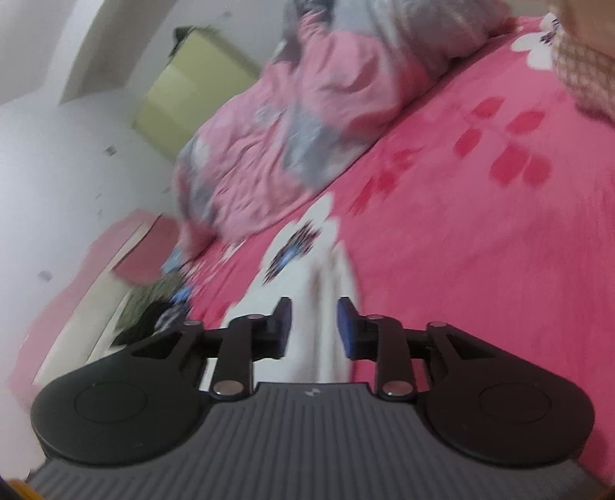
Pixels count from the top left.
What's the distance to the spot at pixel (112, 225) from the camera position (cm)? 152
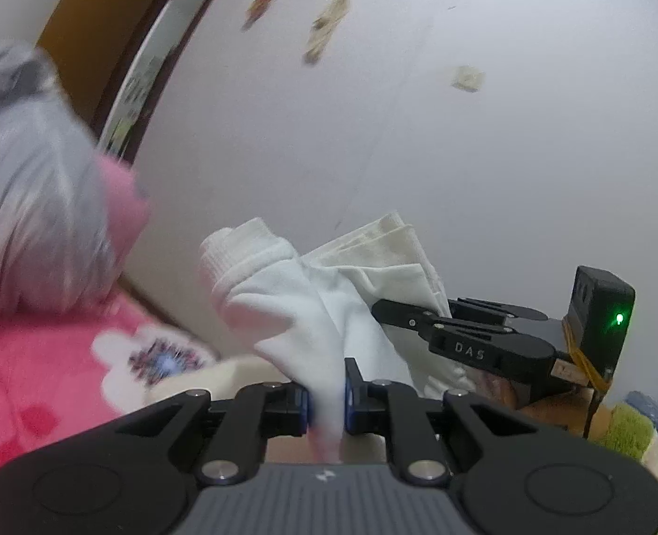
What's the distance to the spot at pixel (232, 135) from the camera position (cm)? 131
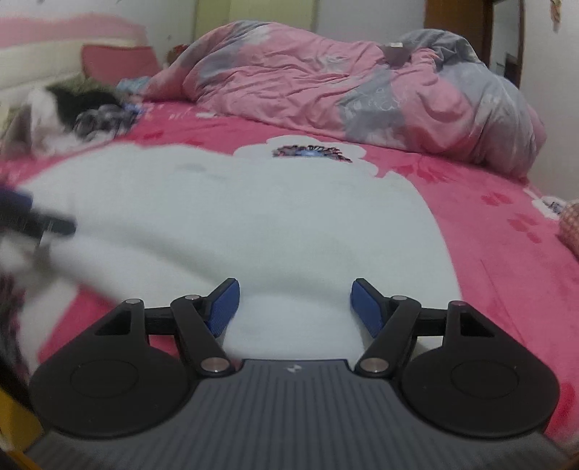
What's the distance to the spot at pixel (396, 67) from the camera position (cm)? 72
